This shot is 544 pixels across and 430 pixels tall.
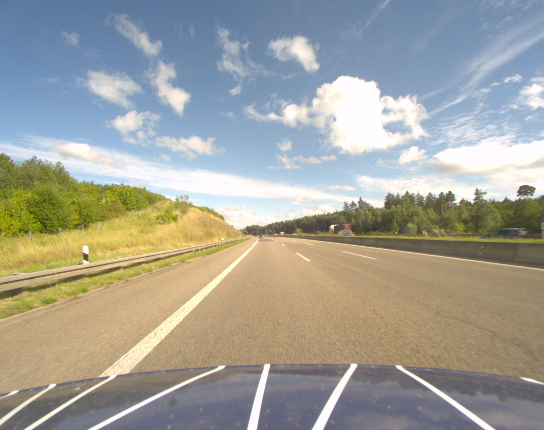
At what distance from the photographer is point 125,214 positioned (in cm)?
4410

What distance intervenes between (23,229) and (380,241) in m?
32.1

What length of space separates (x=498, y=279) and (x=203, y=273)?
1040 cm

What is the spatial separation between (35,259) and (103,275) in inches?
141

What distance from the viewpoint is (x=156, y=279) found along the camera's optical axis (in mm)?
9737

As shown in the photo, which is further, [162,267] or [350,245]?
[350,245]

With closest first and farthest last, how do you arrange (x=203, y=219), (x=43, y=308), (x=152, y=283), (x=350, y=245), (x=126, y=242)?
(x=43, y=308) < (x=152, y=283) < (x=126, y=242) < (x=350, y=245) < (x=203, y=219)

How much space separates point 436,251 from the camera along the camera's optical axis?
1608cm

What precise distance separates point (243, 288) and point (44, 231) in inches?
1069

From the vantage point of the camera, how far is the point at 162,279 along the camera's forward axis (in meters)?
9.73

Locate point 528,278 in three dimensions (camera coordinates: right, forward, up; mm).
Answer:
(7981, 8002, -1990)

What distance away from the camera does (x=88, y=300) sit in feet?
22.8

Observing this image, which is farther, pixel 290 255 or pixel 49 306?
pixel 290 255

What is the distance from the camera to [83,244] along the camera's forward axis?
14.2 m

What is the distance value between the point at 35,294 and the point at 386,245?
76.5 ft

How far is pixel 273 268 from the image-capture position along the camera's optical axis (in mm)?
11808

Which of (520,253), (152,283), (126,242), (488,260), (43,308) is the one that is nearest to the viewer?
(43,308)

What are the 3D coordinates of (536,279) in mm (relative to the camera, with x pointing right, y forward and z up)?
(8011, 7778, -1956)

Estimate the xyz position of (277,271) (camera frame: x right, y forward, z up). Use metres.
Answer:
(0.23, 10.80, -2.44)

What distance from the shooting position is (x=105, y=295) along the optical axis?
7529 mm

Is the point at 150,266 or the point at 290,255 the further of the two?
the point at 290,255

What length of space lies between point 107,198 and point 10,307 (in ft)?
154

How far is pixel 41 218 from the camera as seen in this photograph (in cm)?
2398
